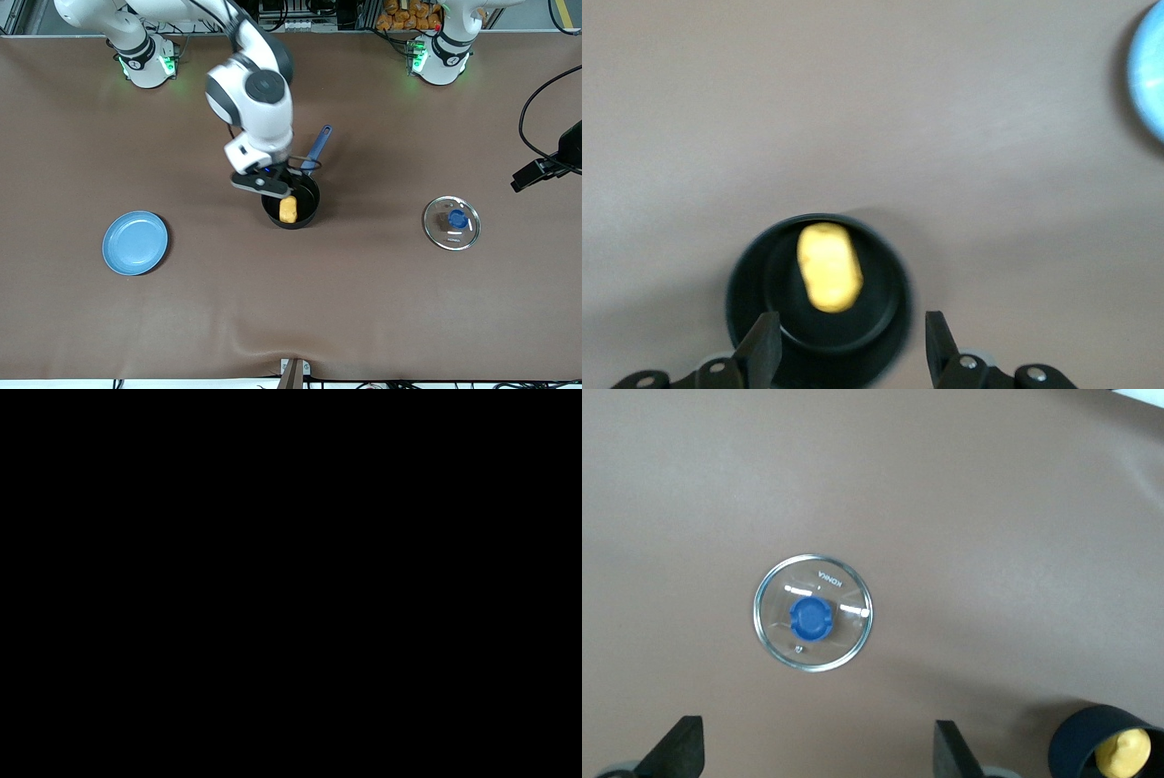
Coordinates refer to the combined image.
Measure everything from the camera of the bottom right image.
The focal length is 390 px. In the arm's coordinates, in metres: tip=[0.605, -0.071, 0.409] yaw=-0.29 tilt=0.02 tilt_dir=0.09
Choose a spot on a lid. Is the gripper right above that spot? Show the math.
Lid: pixel (814, 613)
Going straight down, the gripper lands at: (831, 618)
Gap right in the picture: about -0.022 m
Gap up in the picture: about 0.009 m
Picture right, in the arm's axes = (cos(yaw), sin(yaw)) = (cos(-0.29), sin(-0.29)) = (0.958, -0.286)
Picture up, in the arm's axes = (-sin(yaw), cos(yaw)) = (0.286, 0.958)
Move = gap right * picture right + gap up * picture up = -0.022 * (0.958, -0.286) + 0.009 * (0.286, 0.958) = (-0.019, 0.015) m
New position = tip + move = (0.605, -0.071) + (-0.019, 0.015) = (0.586, -0.056) m
Distance to move = sqrt((-0.019)^2 + 0.015^2) = 0.024 m
Lined up (within 0.02 m)? 0.024 >= 0.02, so no
